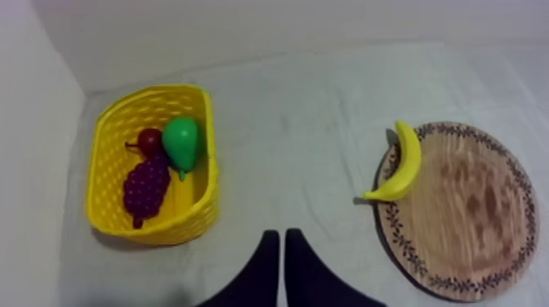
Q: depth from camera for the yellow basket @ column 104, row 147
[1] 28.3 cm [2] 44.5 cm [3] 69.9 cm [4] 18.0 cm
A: 2
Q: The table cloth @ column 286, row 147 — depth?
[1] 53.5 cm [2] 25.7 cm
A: 1
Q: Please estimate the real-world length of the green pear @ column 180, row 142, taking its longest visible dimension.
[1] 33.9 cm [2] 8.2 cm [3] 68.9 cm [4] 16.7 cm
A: 2
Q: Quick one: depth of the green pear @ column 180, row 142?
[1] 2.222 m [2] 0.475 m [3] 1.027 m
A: 2
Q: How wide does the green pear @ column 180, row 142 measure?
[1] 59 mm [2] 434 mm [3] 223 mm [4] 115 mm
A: 1
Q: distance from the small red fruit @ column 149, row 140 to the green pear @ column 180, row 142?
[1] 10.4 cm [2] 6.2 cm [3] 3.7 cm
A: 2
